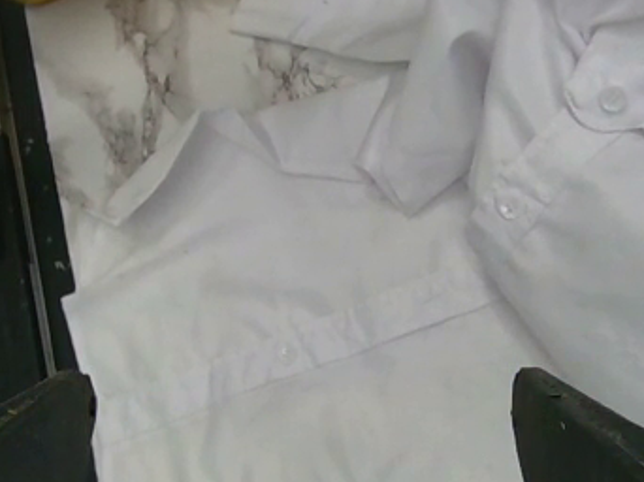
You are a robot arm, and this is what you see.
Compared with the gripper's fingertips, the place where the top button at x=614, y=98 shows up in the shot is higher.
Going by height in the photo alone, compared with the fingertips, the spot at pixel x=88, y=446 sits lower.
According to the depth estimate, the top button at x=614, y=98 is 31.5 centimetres from the camera.
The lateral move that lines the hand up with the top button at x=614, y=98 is 13.0 centimetres to the right.
